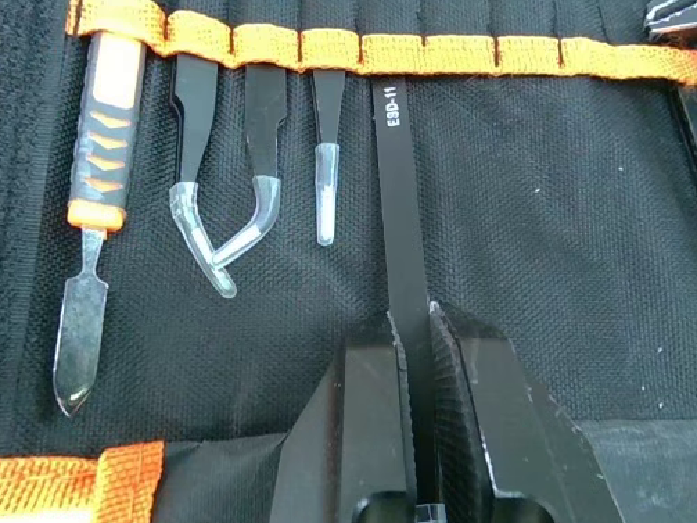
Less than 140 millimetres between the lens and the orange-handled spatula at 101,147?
yep
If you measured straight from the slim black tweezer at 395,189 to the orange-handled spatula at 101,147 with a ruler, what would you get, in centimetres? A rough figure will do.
around 6 centimetres
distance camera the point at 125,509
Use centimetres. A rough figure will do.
around 9 centimetres
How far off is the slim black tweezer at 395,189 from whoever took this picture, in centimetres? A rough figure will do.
around 11 centimetres
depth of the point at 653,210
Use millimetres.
around 125 millimetres
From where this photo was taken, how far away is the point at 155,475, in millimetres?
around 91 millimetres
